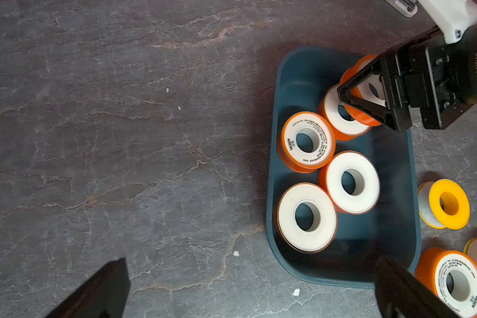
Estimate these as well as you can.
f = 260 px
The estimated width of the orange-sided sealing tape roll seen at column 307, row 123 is 76 mm.
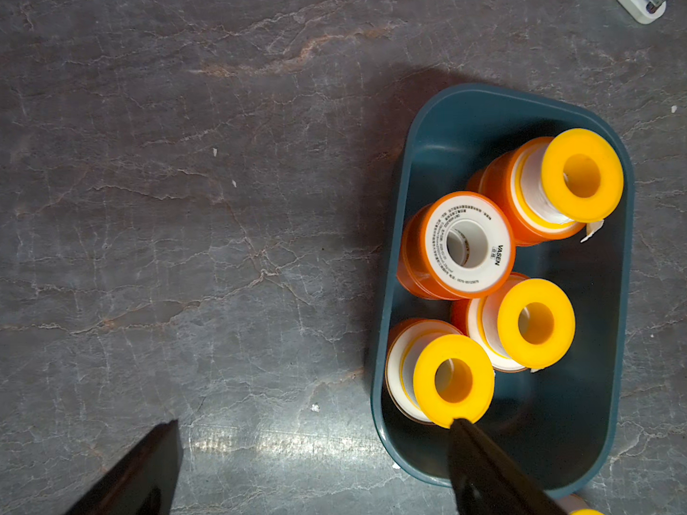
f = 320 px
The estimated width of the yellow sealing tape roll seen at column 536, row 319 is 57 mm.
